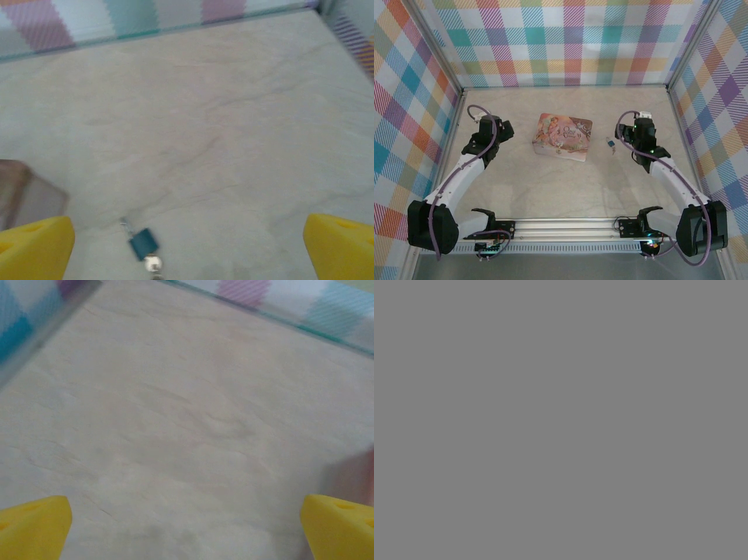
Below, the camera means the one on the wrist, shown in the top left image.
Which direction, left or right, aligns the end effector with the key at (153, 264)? Left.
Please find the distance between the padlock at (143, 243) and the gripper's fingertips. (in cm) 17.0 centimetres.
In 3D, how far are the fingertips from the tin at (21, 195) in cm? 18.8 centimetres.
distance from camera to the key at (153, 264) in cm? 23.7 centimetres.
